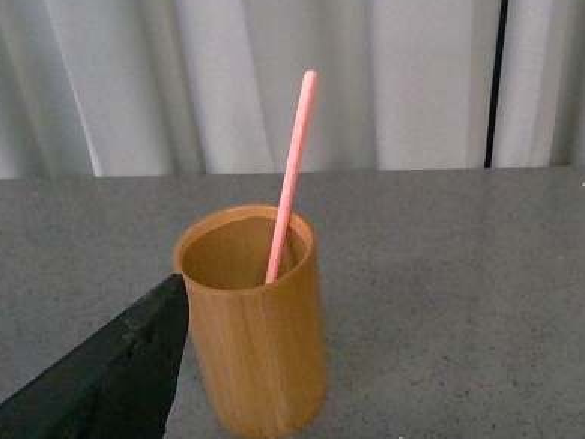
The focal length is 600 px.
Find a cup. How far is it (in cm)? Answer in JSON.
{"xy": [256, 330], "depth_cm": 32.2}
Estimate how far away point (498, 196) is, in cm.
61.1
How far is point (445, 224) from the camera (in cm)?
57.2
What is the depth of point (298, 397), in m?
0.364
